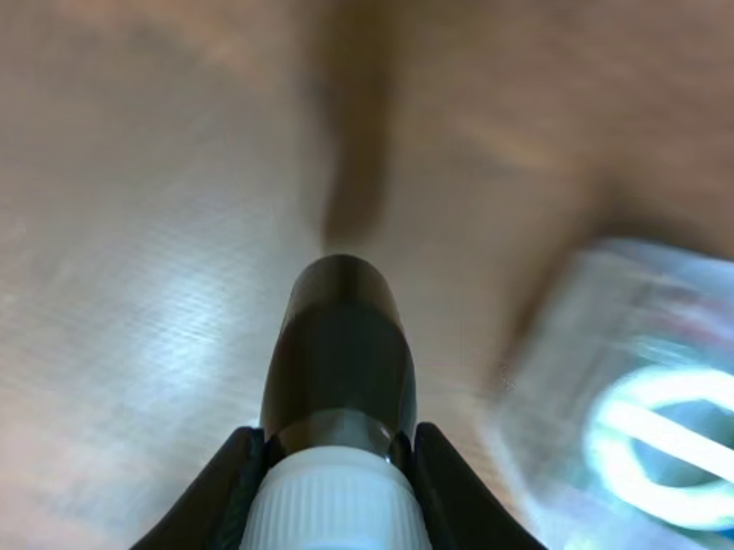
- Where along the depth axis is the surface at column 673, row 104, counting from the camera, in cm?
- 22.9 centimeters
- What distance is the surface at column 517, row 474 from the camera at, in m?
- 0.263 meters
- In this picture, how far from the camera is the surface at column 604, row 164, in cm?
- 23.1 centimeters
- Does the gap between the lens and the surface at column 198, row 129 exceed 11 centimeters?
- yes
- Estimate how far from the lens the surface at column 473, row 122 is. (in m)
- 0.217 meters
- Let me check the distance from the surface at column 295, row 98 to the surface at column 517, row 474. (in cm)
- 21.4 centimeters
